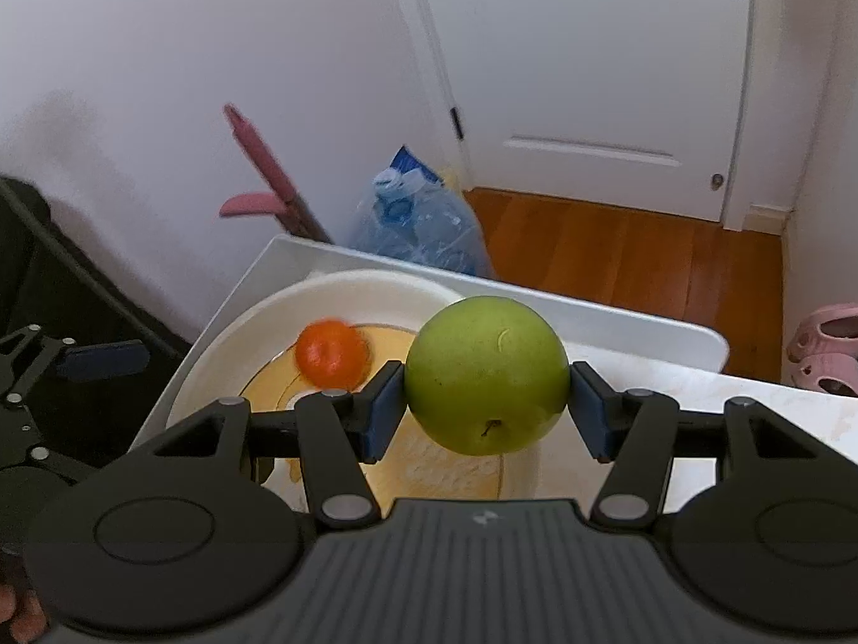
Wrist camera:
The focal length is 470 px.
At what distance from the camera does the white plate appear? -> 23.9 centimeters or so.
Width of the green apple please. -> I'd put it at 4.5 centimeters.
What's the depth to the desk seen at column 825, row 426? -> 17.6 centimeters from the camera.
